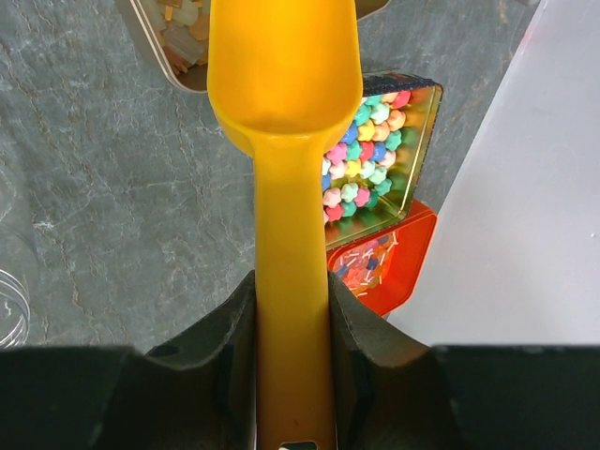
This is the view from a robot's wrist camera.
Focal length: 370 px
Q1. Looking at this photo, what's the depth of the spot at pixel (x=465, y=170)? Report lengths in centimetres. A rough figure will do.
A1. Estimated at 58 centimetres.

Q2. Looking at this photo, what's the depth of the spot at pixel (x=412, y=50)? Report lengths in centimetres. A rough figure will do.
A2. Estimated at 39 centimetres.

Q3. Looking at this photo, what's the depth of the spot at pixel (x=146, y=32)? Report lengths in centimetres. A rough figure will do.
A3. Estimated at 22 centimetres.

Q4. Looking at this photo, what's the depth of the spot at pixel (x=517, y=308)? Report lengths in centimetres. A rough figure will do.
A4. Estimated at 55 centimetres.

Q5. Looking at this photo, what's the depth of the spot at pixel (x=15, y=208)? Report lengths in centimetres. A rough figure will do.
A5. Estimated at 26 centimetres.

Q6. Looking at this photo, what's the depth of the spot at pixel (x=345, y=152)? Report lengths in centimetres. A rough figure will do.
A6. Estimated at 39 centimetres.

